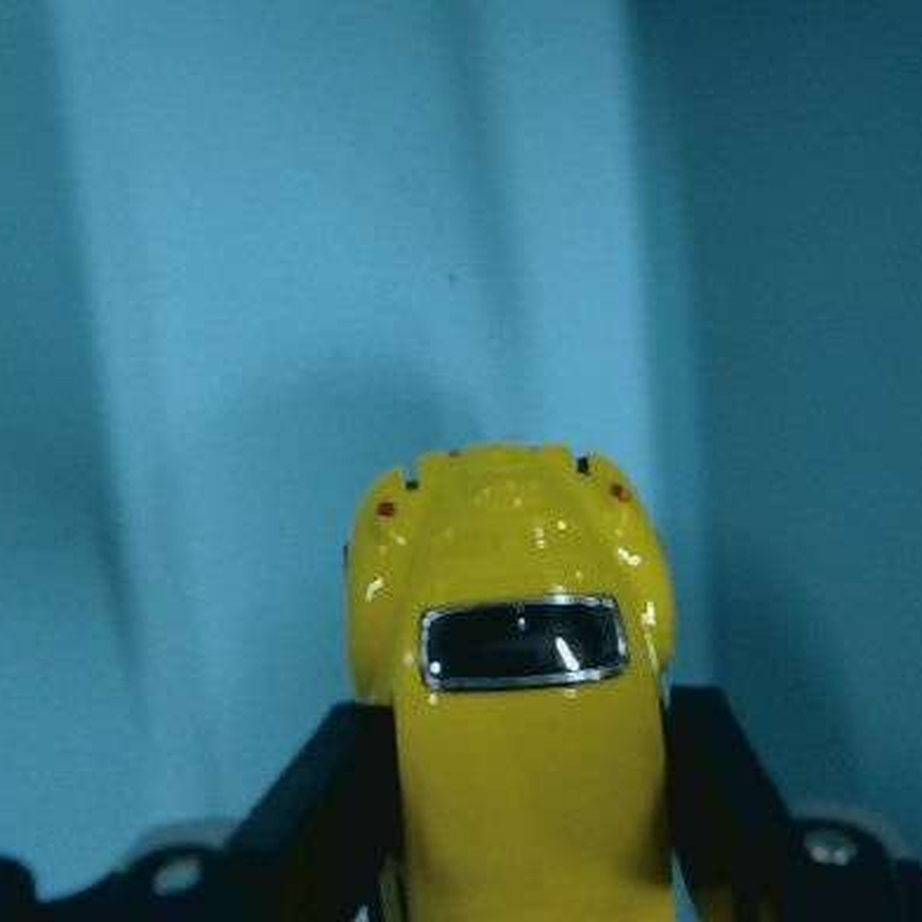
<question>Lateral shift needed to align the end effector with the yellow beetle car seen at (511, 615)?</question>
<answer>left 2 millimetres</answer>
<question>Operator here: in the gripper camera, should I jog up or down to aim at the yellow beetle car seen at (511, 615)?</question>
<answer>up</answer>
